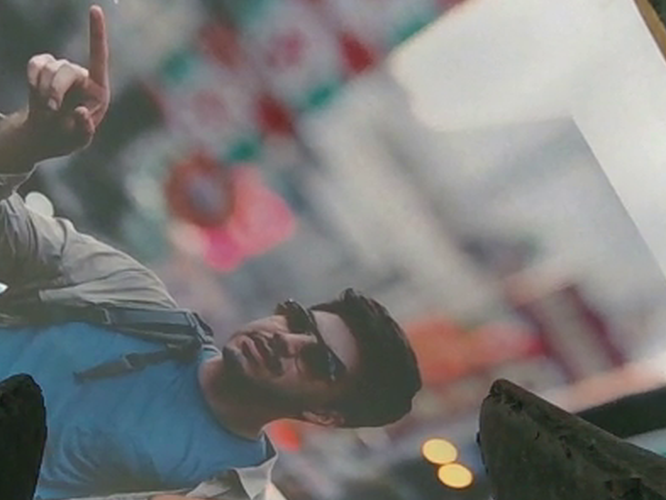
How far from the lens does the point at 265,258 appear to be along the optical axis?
0.169m

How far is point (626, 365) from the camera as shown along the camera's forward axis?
0.159 metres

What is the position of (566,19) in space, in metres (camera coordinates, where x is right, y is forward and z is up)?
(0.039, 0.128, 0.038)

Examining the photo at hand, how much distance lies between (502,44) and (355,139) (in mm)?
33

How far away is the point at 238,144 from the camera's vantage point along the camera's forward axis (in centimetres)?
15.6

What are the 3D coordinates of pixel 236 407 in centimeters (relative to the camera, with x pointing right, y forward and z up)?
(-2.7, 19.6, -4.3)

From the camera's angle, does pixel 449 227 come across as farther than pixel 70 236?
No

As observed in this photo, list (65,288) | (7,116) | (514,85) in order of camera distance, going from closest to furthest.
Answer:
(514,85) < (7,116) < (65,288)

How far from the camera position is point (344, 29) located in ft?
0.455

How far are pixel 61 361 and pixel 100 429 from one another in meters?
0.026

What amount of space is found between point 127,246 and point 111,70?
1.73 inches

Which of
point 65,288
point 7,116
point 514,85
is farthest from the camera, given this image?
point 65,288

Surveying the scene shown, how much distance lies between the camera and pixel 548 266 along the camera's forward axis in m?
0.152

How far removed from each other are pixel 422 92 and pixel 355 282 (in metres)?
0.046

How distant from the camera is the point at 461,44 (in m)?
0.135

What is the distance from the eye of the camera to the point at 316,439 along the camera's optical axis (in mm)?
194

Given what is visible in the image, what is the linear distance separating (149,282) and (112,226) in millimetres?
17

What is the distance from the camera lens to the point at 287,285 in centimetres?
17.1

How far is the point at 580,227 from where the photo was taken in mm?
146

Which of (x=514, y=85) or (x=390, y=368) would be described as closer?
(x=514, y=85)

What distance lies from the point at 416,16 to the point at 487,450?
84mm

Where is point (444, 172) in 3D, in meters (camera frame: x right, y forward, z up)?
(0.022, 0.148, 0.015)

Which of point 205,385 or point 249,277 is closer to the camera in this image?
point 249,277
